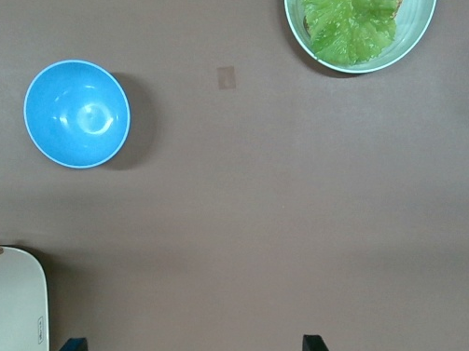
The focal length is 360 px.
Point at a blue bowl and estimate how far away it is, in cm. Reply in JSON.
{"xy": [77, 110], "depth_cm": 49.5}
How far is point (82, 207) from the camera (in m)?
0.533
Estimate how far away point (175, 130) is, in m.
0.513
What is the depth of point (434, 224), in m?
0.540
